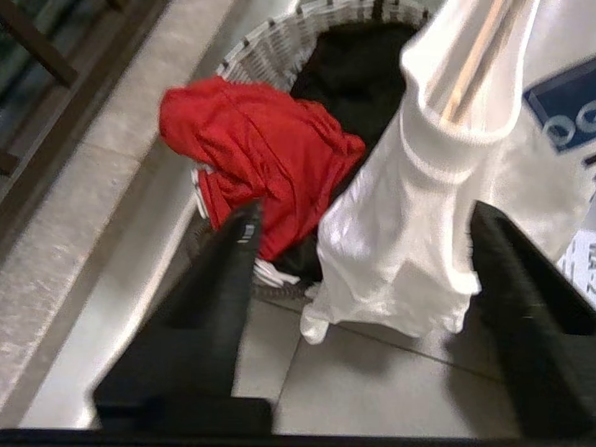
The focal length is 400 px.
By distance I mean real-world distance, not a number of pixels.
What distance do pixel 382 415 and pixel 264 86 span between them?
520 millimetres

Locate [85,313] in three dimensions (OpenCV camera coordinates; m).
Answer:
(-0.264, 0.113, 0.523)

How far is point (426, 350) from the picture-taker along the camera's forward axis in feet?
2.141

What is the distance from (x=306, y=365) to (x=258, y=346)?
3.50 inches

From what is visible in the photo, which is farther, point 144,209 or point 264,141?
point 144,209

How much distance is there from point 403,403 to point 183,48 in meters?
0.634

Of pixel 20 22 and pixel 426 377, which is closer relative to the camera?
pixel 20 22

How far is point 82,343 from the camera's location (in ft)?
1.754

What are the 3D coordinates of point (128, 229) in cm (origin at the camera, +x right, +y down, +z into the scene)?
(-22.1, 0.8, 54.9)

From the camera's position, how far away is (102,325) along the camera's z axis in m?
0.566

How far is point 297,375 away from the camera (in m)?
0.669

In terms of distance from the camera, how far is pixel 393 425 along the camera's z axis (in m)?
0.624

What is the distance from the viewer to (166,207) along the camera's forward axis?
0.622 m

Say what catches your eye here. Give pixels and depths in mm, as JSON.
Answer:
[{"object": "laundry basket", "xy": [269, 46], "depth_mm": 527}]

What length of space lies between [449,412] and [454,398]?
0.076 ft

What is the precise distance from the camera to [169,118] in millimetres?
429

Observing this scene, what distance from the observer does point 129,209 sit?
0.540 meters

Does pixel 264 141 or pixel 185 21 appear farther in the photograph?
pixel 185 21
